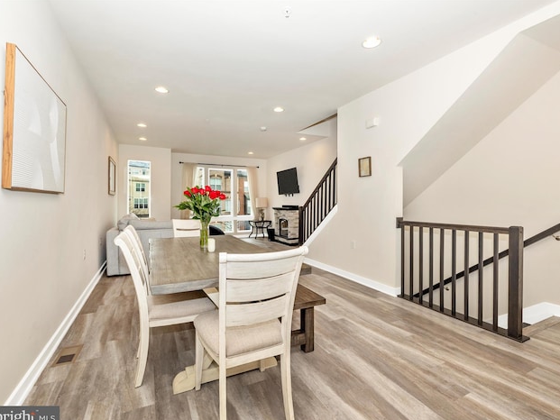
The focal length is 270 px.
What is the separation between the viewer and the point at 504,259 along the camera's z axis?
3480 mm

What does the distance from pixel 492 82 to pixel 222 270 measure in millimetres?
3135

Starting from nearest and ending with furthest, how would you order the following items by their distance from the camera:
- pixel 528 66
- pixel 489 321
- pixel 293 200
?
pixel 528 66, pixel 489 321, pixel 293 200

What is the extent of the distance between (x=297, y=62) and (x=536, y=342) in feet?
10.8

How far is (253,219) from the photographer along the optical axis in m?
9.03

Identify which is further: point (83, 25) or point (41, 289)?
point (83, 25)

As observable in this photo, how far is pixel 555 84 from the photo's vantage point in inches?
115

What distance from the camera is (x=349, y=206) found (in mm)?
4057

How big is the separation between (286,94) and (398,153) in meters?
1.65

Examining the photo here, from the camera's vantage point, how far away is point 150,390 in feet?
5.33

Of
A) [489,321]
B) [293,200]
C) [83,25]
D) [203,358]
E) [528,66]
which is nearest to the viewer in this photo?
[203,358]

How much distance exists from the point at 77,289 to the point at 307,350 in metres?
2.41

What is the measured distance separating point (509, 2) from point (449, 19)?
1.21 ft

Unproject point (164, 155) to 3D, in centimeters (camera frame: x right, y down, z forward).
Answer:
(-305, -144, 712)

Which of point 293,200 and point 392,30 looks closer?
point 392,30

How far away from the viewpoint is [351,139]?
400cm

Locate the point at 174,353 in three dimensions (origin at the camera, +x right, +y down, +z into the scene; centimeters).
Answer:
(-81, 110, 205)

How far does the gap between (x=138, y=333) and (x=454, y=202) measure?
13.9 ft

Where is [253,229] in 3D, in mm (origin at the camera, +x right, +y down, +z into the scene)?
(-873, 649, 8963)

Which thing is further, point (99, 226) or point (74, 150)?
point (99, 226)

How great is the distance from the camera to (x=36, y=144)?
1.69 meters

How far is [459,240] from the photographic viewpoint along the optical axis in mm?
4017

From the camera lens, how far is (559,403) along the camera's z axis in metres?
1.55
